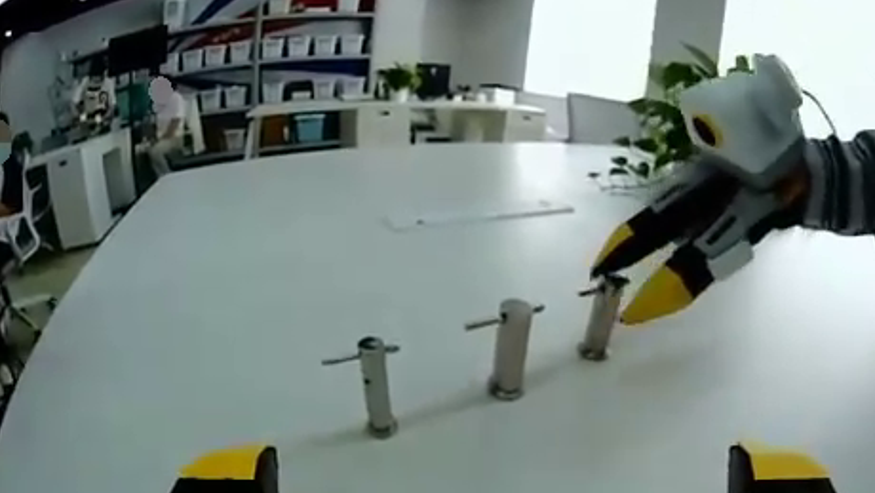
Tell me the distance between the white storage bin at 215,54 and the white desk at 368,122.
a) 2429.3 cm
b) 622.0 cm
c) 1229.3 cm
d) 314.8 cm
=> d
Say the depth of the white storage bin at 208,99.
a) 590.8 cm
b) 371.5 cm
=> b
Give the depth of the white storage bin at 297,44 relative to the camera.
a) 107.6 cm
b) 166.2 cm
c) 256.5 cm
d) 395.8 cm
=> d
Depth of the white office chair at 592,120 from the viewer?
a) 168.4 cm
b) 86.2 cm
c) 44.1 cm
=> a
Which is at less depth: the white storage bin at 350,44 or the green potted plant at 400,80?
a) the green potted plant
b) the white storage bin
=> a
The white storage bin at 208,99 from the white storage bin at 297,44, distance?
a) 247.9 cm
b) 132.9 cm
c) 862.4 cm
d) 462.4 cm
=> b
